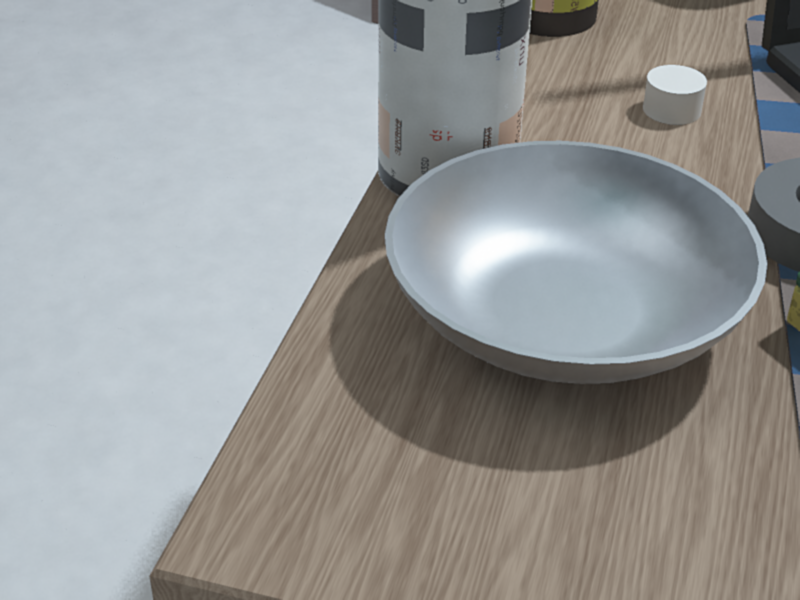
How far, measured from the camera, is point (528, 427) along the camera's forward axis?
1.578 feet

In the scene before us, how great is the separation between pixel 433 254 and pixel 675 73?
199 millimetres

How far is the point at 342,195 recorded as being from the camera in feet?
5.78

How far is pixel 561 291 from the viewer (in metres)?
0.54

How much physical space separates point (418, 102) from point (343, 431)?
15.7 centimetres

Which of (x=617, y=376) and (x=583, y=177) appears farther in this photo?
(x=583, y=177)

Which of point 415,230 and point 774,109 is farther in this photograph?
point 774,109

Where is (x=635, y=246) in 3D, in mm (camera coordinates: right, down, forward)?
(102, -23, 558)

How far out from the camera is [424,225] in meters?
0.54

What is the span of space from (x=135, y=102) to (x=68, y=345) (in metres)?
0.57

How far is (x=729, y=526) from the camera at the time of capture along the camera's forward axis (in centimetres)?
44.4

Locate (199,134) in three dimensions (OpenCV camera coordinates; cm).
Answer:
(-29.2, -24.1, 188.4)

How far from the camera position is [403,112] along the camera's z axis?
1.852 ft

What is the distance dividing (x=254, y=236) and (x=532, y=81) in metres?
1.03

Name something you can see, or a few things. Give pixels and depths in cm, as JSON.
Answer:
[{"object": "bowl", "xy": [574, 260], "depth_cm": 55.7}]

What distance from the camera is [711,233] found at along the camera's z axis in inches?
21.23

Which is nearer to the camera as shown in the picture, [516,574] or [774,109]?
[516,574]

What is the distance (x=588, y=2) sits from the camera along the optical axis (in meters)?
0.72
